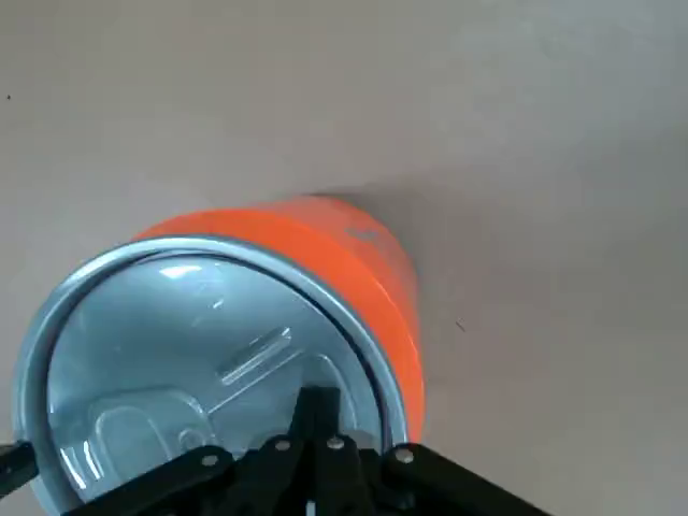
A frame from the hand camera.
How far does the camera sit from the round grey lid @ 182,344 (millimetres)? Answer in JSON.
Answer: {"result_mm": 160}
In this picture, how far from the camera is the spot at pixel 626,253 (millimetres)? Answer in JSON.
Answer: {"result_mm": 325}
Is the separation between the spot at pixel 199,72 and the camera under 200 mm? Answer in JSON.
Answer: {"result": false}
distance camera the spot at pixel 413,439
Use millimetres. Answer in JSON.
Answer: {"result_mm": 166}
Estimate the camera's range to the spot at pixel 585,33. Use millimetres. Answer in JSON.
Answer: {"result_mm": 304}
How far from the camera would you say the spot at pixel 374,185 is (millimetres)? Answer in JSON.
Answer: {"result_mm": 342}
